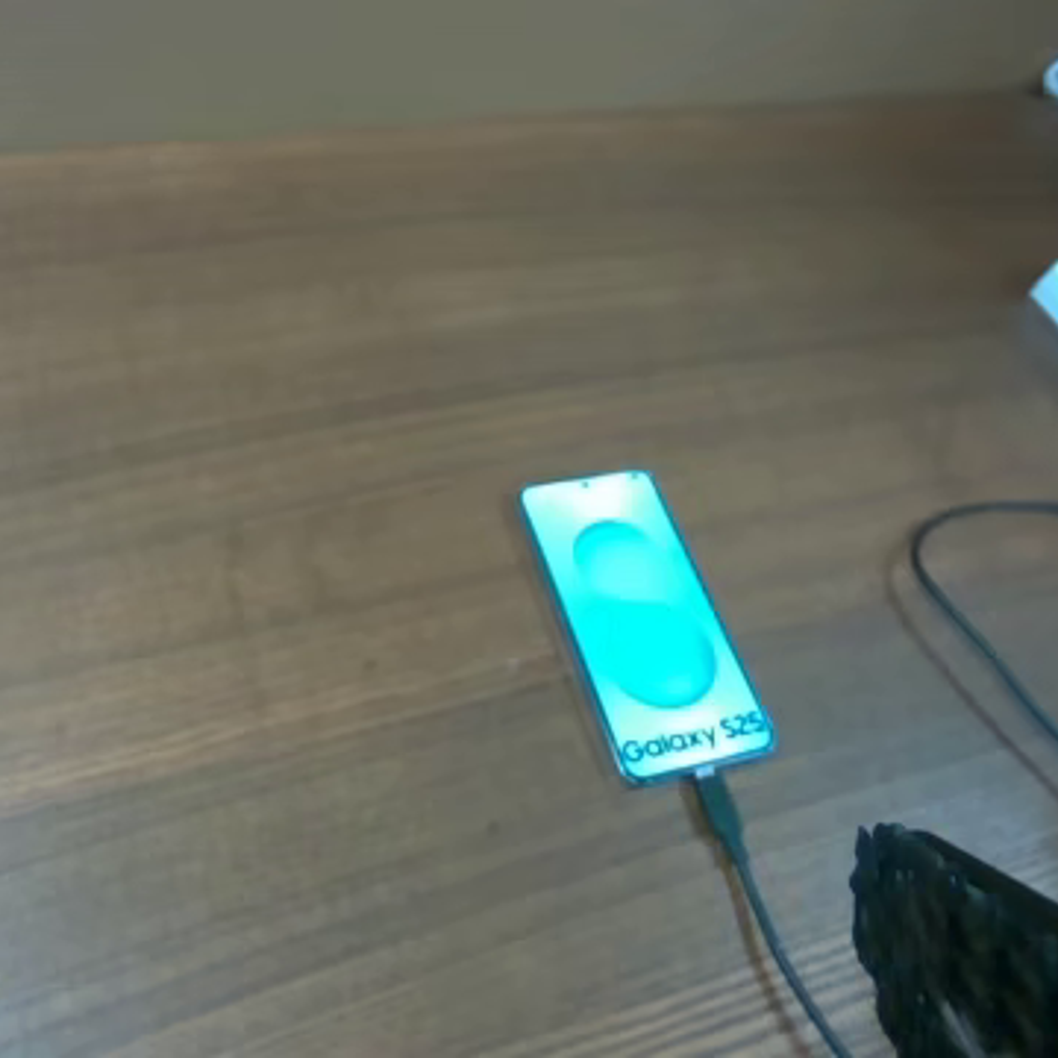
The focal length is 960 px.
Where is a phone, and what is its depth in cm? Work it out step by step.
Pixel: (662, 674)
Edges: (585, 476), (702, 765)
Size in the image = √((702 − 585)² + (765 − 476)²) = 312 px
Actual size ≈ 14.3 cm
Distance from the camera = focal length × actual size / size in the image = 960 × 14.3 / 312 = 44.0 cm
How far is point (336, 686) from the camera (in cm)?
38.7
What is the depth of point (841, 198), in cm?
64.3
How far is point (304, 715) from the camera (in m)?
0.378
